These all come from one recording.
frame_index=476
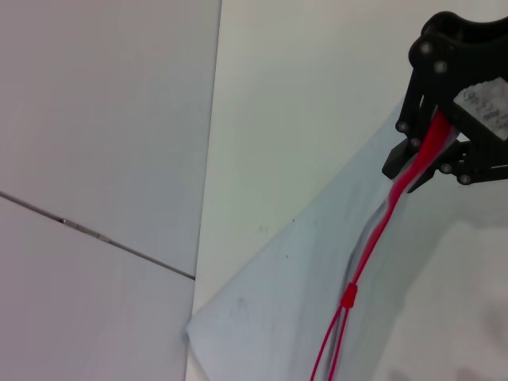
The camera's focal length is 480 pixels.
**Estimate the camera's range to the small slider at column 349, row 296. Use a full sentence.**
The range from the camera to the small slider at column 349, row 296 is 0.392 metres.

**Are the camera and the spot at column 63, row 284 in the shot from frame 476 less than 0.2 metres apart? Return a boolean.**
False

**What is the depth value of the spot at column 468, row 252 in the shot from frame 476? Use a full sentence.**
The camera is separated from the spot at column 468, row 252 in the shot from frame 476 by 0.353 metres.

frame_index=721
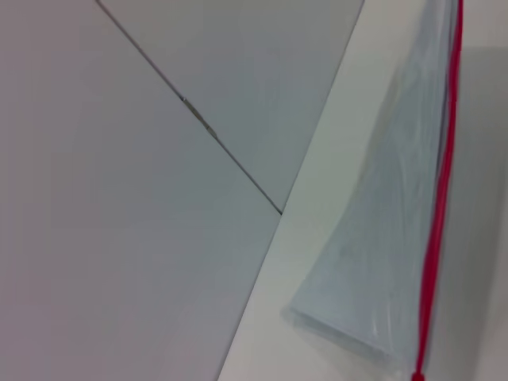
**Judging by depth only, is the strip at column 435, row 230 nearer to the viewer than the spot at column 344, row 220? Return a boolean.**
True

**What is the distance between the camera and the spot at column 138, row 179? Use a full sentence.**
In camera coordinates, the spot at column 138, row 179 has a depth of 0.348 metres.

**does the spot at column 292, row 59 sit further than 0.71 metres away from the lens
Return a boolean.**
False

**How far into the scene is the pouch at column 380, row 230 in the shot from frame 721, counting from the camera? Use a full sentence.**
The pouch at column 380, row 230 in the shot from frame 721 has a depth from the camera of 0.404 metres.

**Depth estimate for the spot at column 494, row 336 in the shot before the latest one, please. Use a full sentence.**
From the look of it, the spot at column 494, row 336 in the shot before the latest one is 0.326 metres from the camera.

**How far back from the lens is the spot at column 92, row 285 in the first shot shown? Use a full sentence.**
From the look of it, the spot at column 92, row 285 in the first shot shown is 0.377 metres from the camera.

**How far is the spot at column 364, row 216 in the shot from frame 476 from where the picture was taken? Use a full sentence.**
From the lens, the spot at column 364, row 216 in the shot from frame 476 is about 0.410 metres away.

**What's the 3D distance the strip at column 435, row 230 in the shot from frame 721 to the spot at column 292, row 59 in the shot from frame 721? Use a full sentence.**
Taking depth into account, the strip at column 435, row 230 in the shot from frame 721 and the spot at column 292, row 59 in the shot from frame 721 are 0.225 metres apart.

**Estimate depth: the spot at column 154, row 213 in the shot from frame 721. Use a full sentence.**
Looking through the camera, the spot at column 154, row 213 in the shot from frame 721 is about 0.360 metres away.

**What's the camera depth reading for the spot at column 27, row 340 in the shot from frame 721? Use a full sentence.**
The camera's distance to the spot at column 27, row 340 in the shot from frame 721 comes out to 0.284 metres.

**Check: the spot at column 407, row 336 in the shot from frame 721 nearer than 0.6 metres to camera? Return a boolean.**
True

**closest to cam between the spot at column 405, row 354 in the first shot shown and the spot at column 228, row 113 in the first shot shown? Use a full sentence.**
When the spot at column 405, row 354 in the first shot shown and the spot at column 228, row 113 in the first shot shown are compared by distance to the camera, the closer is the spot at column 405, row 354 in the first shot shown.

